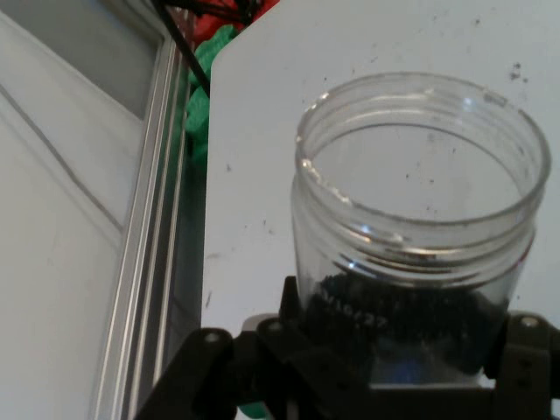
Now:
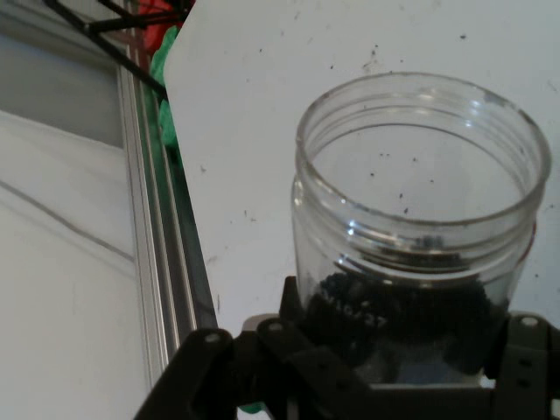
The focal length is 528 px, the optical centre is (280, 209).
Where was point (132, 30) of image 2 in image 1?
[185, 12]
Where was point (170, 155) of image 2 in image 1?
[187, 142]
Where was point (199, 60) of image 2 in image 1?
[255, 65]
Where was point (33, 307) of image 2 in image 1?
[12, 244]
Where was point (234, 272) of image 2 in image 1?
[234, 276]
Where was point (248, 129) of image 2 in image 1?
[290, 145]
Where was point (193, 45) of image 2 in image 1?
[253, 48]
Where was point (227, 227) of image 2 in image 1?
[239, 231]
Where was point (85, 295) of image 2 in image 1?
[65, 249]
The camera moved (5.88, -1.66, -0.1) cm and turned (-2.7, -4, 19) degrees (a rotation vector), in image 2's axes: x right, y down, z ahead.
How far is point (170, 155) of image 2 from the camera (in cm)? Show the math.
In image 1: (187, 142)
Lens distortion: small
With the camera's turn undone = (187, 142) rotated by (2.7, 4, -19) degrees = (203, 146)
Parallax in x = 203 - 170 = 33 px
Pixels from centre = 203 - 280 = -77 px
Depth = (focal length * move right - pixels from centre * move ahead) / parallax = (528 * 5.88 - (-77) * (-0.1)) / 33 = (3104.64 - 7.7) / 33 = 3096.94 / 33 = 93.8 cm
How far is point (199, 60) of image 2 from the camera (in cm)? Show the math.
In image 1: (255, 65)
Lens distortion: small
With the camera's turn undone = (255, 65) rotated by (2.7, 4, -19) degrees = (241, 49)
Parallax in x = 241 - 199 = 42 px
Pixels from centre = 241 - 280 = -39 px
Depth = (focal length * move right - pixels from centre * move ahead) / parallax = (528 * 5.88 - (-39) * (-0.1)) / 42 = (3104.64 - 3.9) / 42 = 3100.74 / 42 = 73.8 cm
